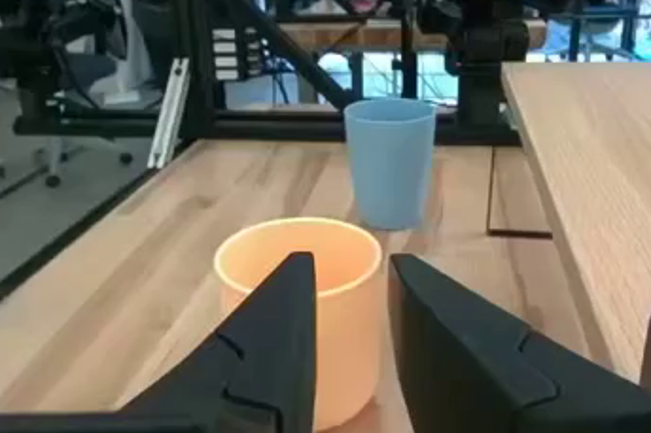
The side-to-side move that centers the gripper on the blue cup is 2.1 inches to the right.
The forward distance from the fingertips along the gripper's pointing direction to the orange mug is 6.2 inches.
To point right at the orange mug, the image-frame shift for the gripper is down.
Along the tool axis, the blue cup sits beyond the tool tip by 15.1 inches.
